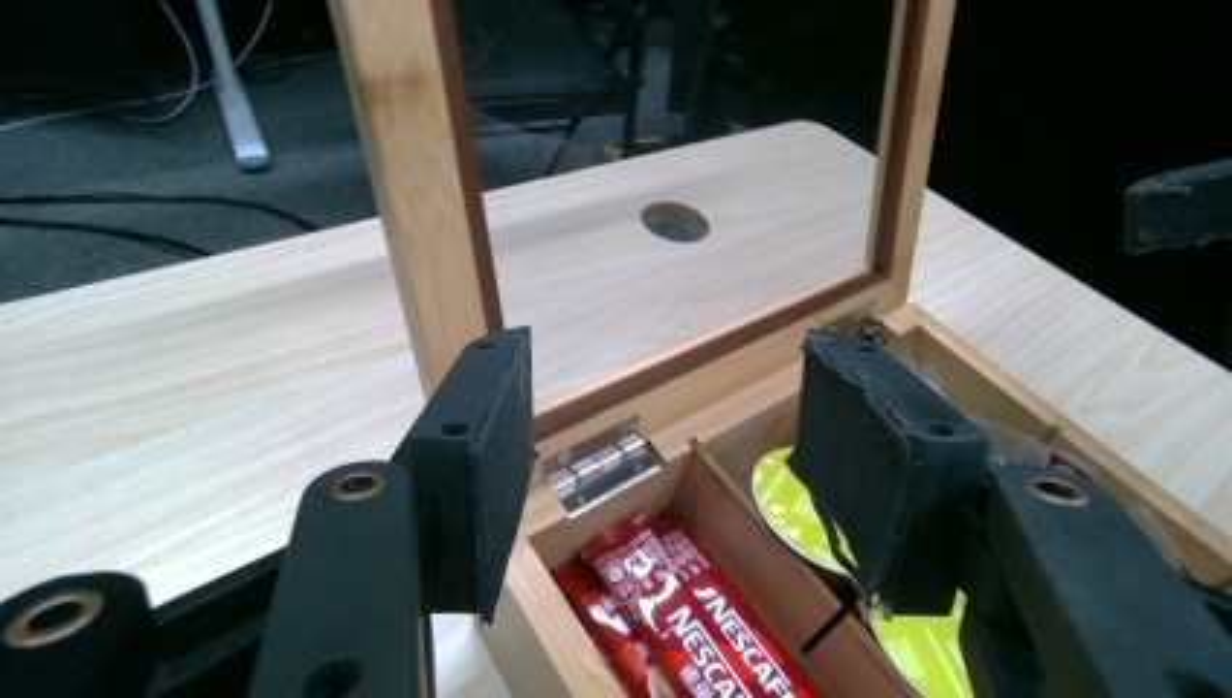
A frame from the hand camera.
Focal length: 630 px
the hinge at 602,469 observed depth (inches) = 8.2
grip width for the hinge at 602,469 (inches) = 0.7
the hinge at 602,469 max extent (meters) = 0.037
